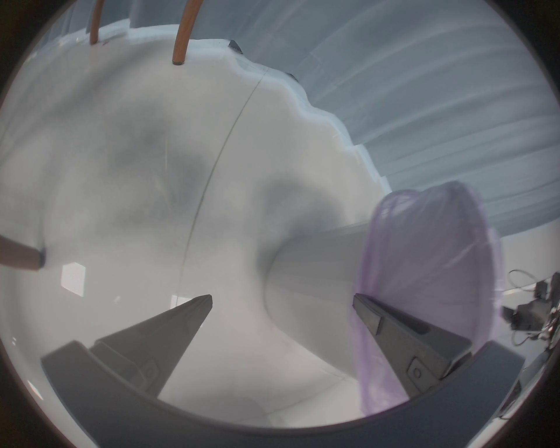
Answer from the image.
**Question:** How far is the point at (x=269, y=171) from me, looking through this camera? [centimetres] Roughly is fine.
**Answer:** 25 centimetres

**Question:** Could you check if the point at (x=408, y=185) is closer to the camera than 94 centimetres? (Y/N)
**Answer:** Y

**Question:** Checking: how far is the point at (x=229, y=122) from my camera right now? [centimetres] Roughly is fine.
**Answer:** 22 centimetres

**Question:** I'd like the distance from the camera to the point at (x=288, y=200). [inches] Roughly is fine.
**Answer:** 11 inches

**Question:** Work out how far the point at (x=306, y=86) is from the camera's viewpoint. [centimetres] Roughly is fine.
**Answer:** 31 centimetres

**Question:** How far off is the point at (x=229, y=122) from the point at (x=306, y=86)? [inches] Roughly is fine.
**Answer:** 10 inches

